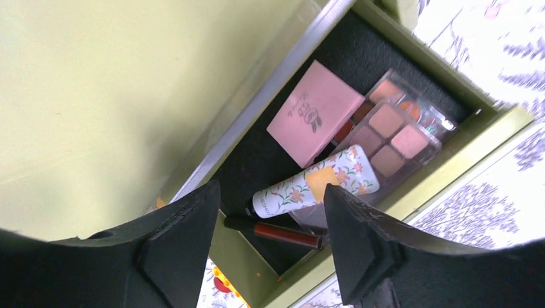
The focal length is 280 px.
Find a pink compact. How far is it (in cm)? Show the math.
Location: (322, 102)
Endpoints: (285, 150), (340, 79)
Apparent span = √((340 - 285)² + (150 - 79)²) = 90 px
Real span ≈ 7.2 cm
Depth = focal length × real span / apparent span = 280 × 7.2 / 90 = 22.4 cm
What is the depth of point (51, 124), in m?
0.123
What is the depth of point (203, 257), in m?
0.122
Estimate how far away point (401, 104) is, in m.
0.198
